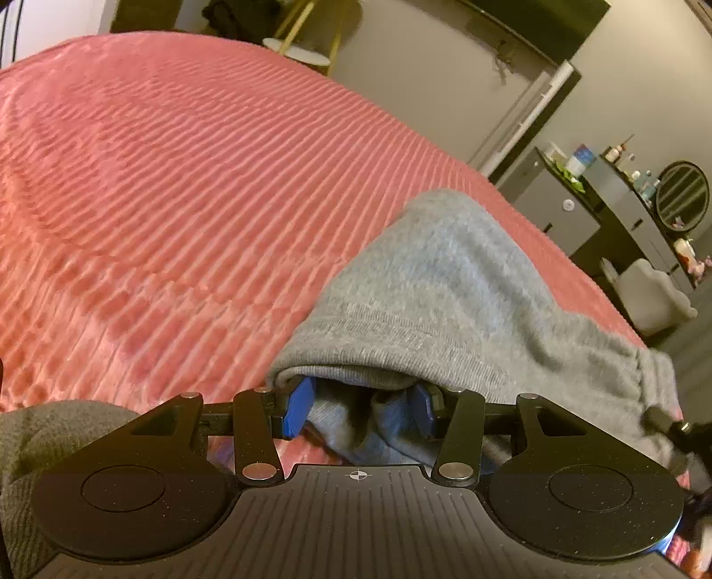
Operator: Check: the surface at <221, 255> nearer than 6 inches to camera?
Robot: nope
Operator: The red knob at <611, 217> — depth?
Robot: I can't tell, because I don't see any red knob.
Operator: Locate the pink ribbed bedspread and estimate the distance from the camera (inches).
Robot: <178, 187>, 9.0 inches
Operator: Give the pixel coordinates of a grey cabinet.
Robot: <556, 209>
